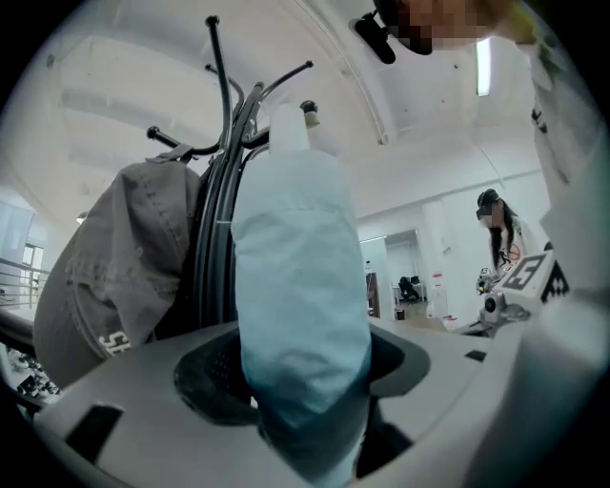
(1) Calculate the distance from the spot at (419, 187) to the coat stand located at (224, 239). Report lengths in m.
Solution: approx. 2.63 m
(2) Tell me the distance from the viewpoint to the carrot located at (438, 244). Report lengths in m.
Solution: There isn't a carrot in this view.
